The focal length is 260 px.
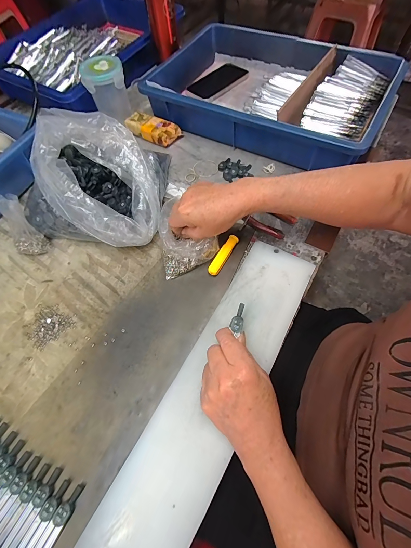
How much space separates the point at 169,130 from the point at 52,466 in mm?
538

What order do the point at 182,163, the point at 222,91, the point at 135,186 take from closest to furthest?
1. the point at 135,186
2. the point at 182,163
3. the point at 222,91

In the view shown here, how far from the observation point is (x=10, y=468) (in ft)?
0.910

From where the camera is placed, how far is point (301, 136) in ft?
1.333

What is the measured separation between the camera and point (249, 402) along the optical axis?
0.815 ft

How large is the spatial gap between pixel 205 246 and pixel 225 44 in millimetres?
546

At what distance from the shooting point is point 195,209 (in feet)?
1.056

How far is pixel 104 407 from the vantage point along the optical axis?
1.013 ft

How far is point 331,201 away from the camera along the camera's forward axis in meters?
0.303

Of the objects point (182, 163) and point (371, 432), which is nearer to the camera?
point (371, 432)

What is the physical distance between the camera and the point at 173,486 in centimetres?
26.5

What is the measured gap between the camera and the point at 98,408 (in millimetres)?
309

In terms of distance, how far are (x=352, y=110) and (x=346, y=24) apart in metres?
1.253

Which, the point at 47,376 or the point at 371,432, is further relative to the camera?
the point at 47,376

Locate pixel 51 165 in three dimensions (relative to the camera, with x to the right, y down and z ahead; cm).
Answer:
(-22.3, -15.7, 38.0)

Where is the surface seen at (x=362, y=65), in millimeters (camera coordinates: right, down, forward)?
(295, -390, 492)

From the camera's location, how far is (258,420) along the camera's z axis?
24.6cm

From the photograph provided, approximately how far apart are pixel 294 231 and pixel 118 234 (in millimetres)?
266

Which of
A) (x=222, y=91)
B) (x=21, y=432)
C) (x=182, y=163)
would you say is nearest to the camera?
(x=21, y=432)

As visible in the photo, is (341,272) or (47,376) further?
(341,272)

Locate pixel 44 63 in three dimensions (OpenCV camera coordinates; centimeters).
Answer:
(-33.4, -43.7, 54.7)

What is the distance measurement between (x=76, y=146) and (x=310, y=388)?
0.491 metres
